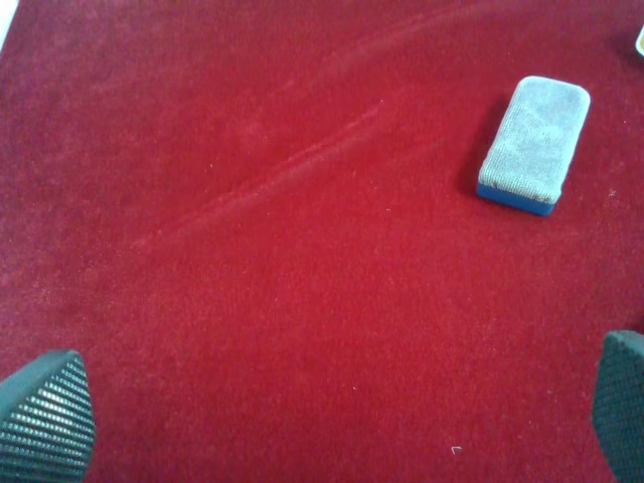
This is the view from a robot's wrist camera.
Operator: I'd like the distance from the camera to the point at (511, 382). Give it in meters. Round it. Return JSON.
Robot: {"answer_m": 0.37}
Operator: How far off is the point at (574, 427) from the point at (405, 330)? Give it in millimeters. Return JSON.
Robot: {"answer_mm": 109}
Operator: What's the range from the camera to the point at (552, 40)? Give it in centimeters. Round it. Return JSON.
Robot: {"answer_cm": 53}
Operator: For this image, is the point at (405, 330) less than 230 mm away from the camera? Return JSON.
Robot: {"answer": false}
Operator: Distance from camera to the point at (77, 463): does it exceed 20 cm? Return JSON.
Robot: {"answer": false}
